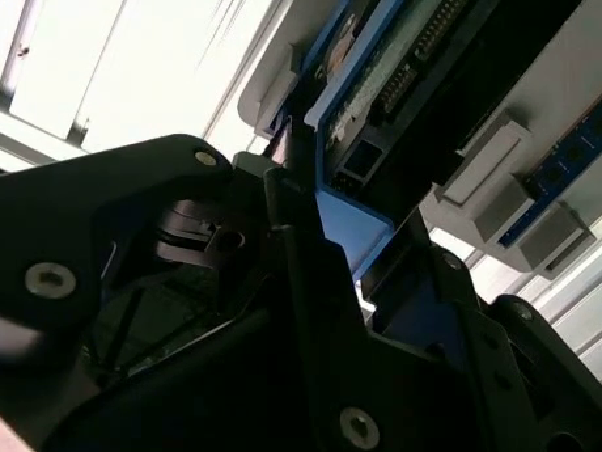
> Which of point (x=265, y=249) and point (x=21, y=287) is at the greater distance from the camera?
point (x=265, y=249)
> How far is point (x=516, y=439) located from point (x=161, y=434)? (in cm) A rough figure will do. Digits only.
5
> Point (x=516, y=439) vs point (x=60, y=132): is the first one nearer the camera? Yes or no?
yes
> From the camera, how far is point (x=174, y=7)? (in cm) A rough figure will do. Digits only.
24
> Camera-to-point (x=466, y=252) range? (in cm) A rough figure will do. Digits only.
32
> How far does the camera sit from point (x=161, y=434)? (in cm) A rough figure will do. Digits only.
6
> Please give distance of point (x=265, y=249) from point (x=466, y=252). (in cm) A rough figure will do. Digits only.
25
